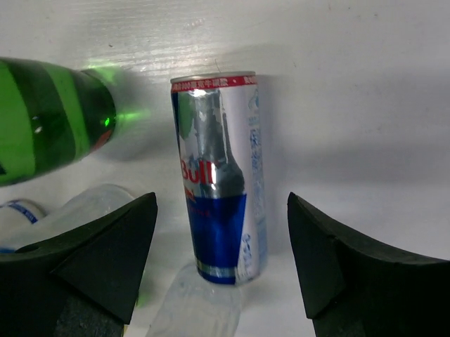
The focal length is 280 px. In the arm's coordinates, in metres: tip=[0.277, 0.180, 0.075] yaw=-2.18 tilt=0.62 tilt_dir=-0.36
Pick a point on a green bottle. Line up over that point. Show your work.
Green bottle: at (58, 110)
Where the gripper would land: (223, 197)
Gap right in the picture ≈ -0.091 m
Gap up in the picture ≈ 0.048 m
Picture right, in the arm's axes = (cos(yaw), sin(yaw)) = (cos(-2.18), sin(-2.18)) = (-0.572, -0.820)
Picture up, in the arm's axes = (-sin(yaw), cos(yaw)) = (0.820, -0.572)
Move = gap right * picture right + gap up * picture up = -0.091 * (-0.572, -0.820) + 0.048 * (0.820, -0.572) = (0.091, 0.047) m
New position = tip + move = (0.277, 0.180) + (0.091, 0.047) = (0.368, 0.227) m
Length of the move = sqrt(0.091^2 + 0.047^2) = 0.102 m
Lined up before the move (within 0.02 m)? 0.102 >= 0.02, so no
